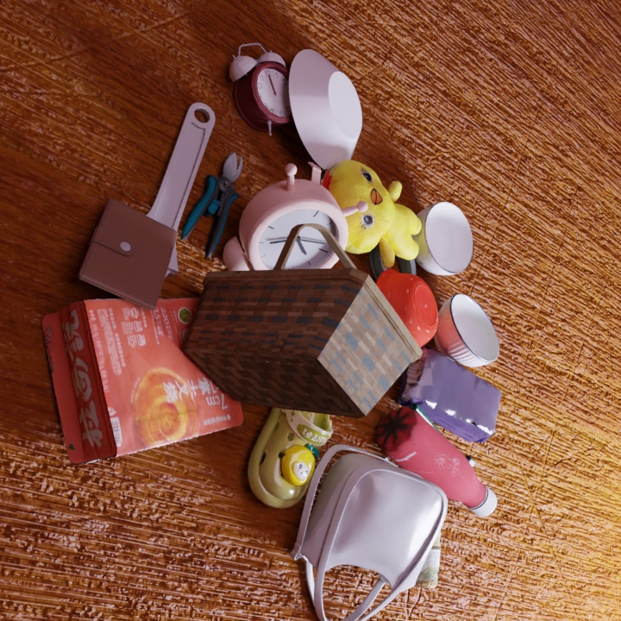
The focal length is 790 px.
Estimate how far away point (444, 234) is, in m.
1.20
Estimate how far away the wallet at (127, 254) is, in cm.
86.0
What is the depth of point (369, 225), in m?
1.06
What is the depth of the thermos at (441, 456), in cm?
115.9
